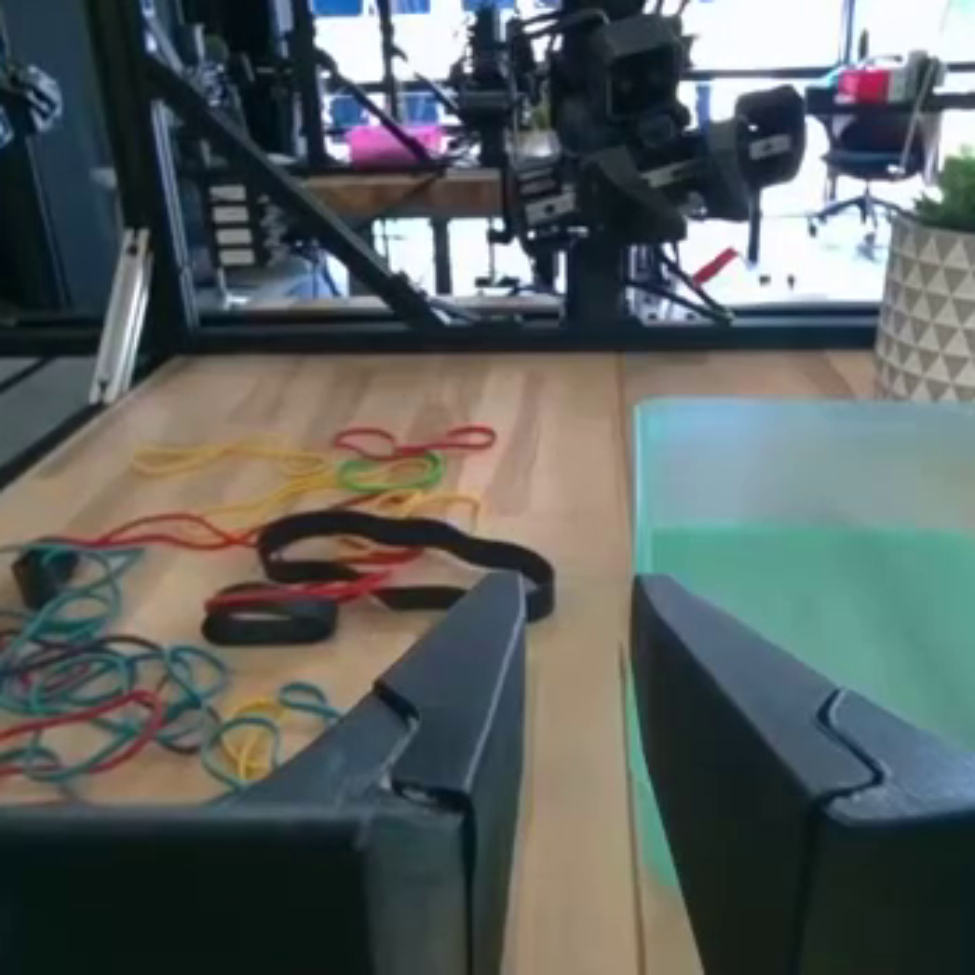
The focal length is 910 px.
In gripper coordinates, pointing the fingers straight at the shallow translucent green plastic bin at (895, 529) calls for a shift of 0.181 m right and 0.132 m down.
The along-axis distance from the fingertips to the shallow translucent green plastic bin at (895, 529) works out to 0.316 m.
